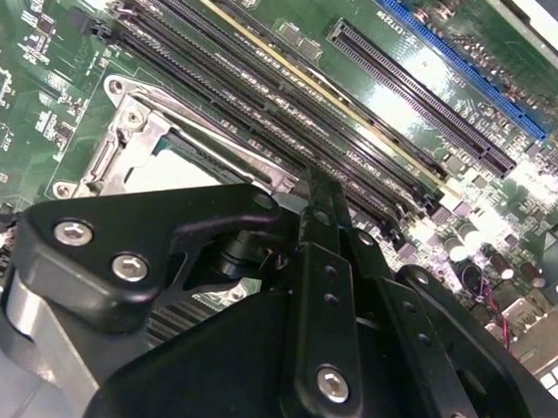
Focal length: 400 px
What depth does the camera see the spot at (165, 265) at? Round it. approximately 8 centimeters
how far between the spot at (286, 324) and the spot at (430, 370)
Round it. approximately 3 centimeters
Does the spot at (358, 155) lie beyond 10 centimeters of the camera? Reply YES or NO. YES
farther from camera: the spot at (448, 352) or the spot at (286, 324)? the spot at (448, 352)
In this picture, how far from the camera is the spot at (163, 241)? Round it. approximately 8 centimeters
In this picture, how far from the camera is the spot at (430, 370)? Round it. approximately 7 centimeters
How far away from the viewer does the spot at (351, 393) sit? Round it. approximately 6 centimeters
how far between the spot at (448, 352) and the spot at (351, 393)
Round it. approximately 5 centimeters
